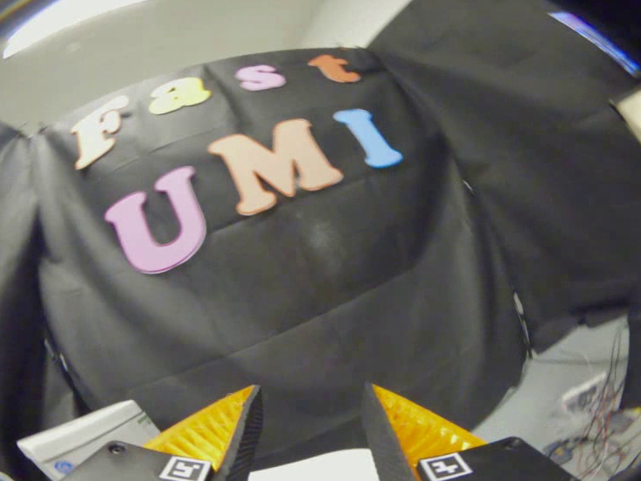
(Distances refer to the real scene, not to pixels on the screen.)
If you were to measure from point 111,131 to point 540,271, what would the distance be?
5.508 feet

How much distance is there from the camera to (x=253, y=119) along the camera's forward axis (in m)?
0.85

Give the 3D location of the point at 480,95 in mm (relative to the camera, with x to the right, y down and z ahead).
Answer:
(661, -735, 912)

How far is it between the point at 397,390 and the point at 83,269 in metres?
1.00

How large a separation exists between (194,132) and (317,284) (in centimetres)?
66.9

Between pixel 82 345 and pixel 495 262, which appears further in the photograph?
pixel 495 262

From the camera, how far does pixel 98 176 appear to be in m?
0.70

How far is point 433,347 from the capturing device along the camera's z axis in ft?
2.43

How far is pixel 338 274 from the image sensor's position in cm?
75.8

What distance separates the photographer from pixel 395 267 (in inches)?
31.84

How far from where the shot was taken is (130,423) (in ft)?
1.11

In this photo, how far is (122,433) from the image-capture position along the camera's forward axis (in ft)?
0.98

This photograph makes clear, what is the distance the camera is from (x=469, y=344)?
29.94 inches

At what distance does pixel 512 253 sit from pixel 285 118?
984mm

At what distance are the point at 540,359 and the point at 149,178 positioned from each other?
1576mm

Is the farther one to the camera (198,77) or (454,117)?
(454,117)

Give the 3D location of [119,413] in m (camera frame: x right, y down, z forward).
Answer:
(-0.385, 0.353, 0.336)

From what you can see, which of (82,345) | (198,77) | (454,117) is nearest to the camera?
(82,345)

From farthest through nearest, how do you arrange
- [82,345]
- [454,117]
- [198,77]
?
1. [454,117]
2. [198,77]
3. [82,345]

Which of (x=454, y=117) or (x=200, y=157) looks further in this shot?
(x=454, y=117)

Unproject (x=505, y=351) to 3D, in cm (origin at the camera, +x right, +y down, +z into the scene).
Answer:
(66.0, 41.9, 77.7)

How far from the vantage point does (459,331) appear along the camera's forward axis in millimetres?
772

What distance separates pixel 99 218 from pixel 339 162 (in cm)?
76.9
